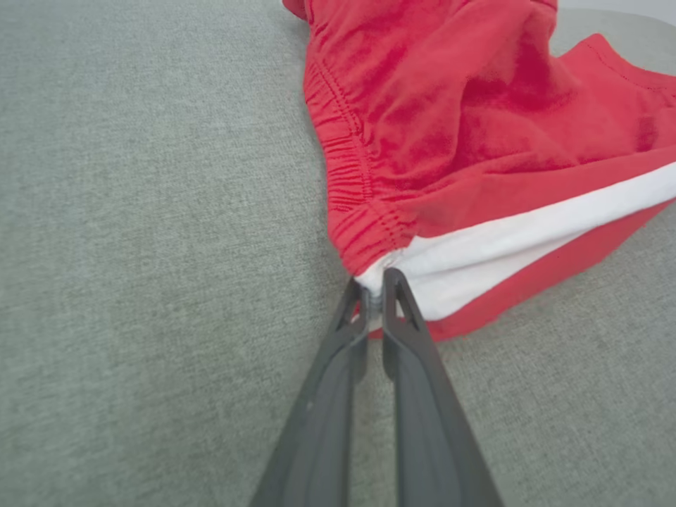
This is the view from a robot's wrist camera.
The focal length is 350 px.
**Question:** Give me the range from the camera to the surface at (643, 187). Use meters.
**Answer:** 0.145 meters

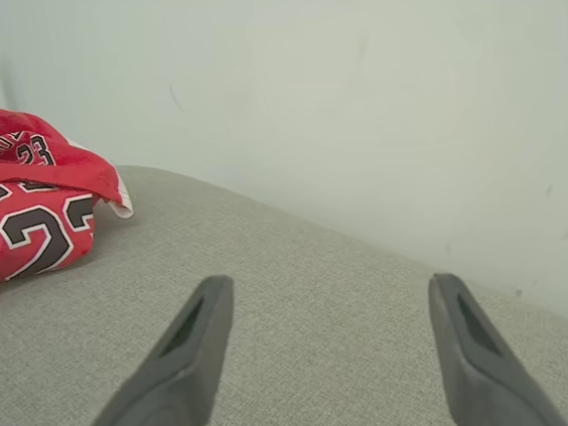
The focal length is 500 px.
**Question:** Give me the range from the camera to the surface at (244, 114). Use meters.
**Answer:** 0.669 meters

